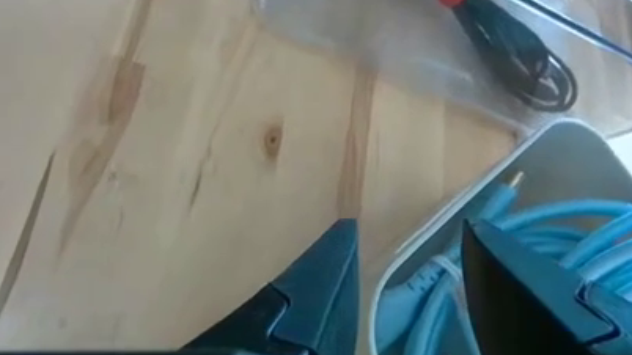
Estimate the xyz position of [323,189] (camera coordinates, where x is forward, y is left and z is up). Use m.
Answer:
(0.243, -0.004, -0.005)

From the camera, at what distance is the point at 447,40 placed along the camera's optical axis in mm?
298

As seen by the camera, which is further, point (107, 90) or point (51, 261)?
point (107, 90)

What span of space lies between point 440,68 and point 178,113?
14.8 centimetres

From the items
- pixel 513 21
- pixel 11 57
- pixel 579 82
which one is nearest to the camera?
pixel 11 57

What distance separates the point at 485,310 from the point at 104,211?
6.41 inches

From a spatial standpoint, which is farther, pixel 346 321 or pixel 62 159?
pixel 62 159

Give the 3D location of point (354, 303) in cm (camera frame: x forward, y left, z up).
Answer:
(8.9, -0.7, -2.2)

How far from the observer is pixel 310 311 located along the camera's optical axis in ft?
0.226

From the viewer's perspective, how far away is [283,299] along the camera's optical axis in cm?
7.3

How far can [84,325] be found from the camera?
196 millimetres

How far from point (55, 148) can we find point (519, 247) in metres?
0.186

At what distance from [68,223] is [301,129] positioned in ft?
0.343

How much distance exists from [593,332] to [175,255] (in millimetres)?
178

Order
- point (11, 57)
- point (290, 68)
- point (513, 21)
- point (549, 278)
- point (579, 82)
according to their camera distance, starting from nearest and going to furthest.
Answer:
point (549, 278), point (11, 57), point (290, 68), point (513, 21), point (579, 82)

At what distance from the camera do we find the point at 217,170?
23.0cm

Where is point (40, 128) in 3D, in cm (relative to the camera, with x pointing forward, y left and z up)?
(21.3, 10.7, 2.0)

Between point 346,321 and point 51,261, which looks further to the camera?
point 51,261

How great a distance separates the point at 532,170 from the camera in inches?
8.37

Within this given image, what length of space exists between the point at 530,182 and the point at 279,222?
11.2cm

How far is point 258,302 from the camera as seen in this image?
0.072m

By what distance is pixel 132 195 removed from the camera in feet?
0.708

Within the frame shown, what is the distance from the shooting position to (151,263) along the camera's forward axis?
0.689 ft
